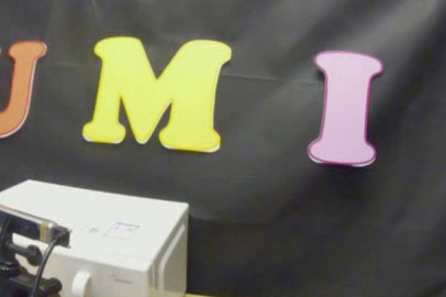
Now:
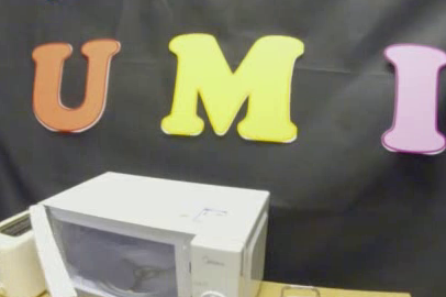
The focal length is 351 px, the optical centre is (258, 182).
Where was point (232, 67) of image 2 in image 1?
[156, 73]
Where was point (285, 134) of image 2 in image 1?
[207, 143]
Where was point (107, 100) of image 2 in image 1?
[30, 105]
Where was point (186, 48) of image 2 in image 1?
[111, 52]
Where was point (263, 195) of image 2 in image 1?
[181, 207]
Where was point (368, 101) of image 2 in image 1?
[295, 110]
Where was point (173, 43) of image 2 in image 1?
[98, 46]
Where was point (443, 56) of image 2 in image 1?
[376, 64]
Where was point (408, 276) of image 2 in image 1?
[336, 290]
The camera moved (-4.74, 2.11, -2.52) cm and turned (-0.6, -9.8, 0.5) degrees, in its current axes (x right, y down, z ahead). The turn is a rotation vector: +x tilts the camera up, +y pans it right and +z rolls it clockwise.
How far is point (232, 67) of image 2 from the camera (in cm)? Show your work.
Same point in image 1: (156, 73)
Lens distortion: too large to triangulate
Depth by eye ≈ 86.0 cm
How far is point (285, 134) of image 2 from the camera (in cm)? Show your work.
Same point in image 1: (207, 143)
Lens distortion: too large to triangulate
Depth by eye ≈ 87.4 cm
